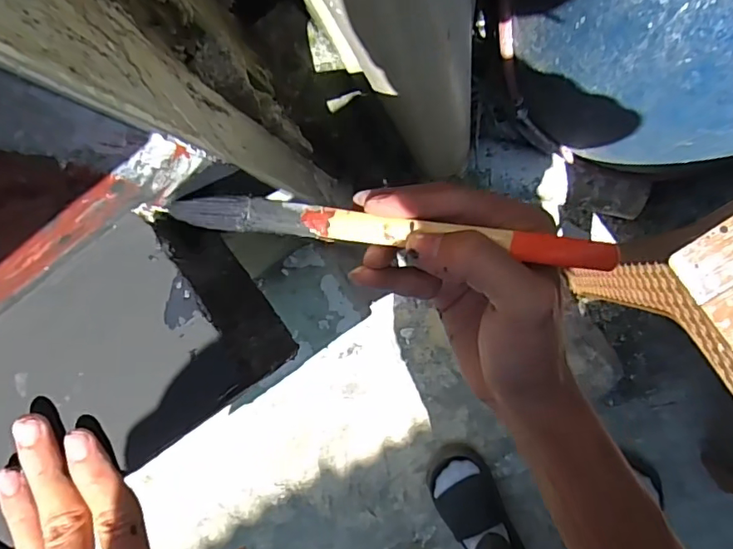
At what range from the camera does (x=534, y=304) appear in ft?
0.701

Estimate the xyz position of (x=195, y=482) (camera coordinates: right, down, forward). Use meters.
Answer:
(-0.361, 0.441, 1.101)

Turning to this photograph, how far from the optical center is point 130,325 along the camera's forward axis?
235 millimetres

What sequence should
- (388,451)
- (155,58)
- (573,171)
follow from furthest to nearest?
(388,451) → (573,171) → (155,58)

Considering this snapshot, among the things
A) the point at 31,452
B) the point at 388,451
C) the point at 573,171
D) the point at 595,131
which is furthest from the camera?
the point at 388,451

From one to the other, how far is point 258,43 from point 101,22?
32.8cm

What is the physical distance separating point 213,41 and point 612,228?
847mm

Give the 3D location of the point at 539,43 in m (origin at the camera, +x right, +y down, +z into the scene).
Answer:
(0.196, -0.260, 0.583)

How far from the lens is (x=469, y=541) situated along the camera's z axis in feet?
3.232

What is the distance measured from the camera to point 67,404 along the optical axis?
240 mm

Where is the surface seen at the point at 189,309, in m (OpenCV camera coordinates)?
(-0.078, 0.016, 0.230)

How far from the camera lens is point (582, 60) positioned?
0.523 metres

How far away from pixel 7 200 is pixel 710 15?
43.9 centimetres

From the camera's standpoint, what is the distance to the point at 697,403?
0.933 metres

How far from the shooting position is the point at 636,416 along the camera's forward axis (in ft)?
3.159

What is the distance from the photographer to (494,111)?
0.915m

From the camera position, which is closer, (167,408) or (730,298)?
(167,408)

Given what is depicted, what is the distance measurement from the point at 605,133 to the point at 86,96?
2.377 ft

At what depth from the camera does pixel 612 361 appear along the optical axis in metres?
0.909

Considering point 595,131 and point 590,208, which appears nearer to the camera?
point 595,131

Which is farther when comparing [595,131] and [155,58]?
[595,131]

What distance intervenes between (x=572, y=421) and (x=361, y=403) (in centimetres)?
81.3

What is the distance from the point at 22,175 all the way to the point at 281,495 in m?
1.030
